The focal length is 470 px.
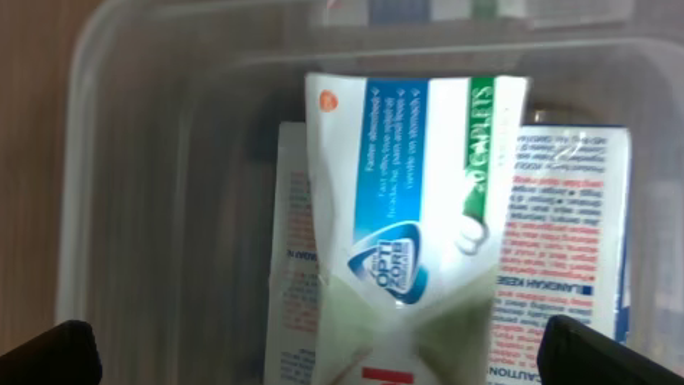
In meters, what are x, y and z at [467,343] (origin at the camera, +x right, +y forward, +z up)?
(0.028, 0.110, -0.034)

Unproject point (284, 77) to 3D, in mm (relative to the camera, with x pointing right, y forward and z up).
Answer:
(-24, 187, 47)

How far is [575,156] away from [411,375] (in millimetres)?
68

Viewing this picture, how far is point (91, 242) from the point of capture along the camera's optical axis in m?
0.217

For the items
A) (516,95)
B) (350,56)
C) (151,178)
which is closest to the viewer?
(516,95)

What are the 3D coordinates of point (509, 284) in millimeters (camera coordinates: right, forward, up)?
(43, 125, -24)

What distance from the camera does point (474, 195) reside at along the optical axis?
107 mm

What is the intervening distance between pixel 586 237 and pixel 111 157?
0.195m

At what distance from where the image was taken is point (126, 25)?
0.210m

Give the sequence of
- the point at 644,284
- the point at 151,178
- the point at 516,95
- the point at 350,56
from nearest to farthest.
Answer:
the point at 516,95, the point at 644,284, the point at 350,56, the point at 151,178

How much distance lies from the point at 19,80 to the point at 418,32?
0.206 meters

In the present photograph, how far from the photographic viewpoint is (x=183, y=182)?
20.2 cm

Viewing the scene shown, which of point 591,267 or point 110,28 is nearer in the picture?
point 591,267

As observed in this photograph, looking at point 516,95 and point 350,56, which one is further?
point 350,56

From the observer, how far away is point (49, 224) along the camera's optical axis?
0.225m

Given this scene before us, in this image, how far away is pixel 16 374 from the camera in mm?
68

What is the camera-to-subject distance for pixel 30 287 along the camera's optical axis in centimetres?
23.0

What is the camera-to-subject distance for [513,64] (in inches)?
6.38

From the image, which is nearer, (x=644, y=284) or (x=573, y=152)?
(x=573, y=152)

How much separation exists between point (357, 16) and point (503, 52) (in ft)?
0.180

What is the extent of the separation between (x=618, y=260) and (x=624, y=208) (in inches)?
0.51

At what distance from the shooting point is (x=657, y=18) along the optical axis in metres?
0.150

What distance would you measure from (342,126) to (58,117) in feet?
0.594
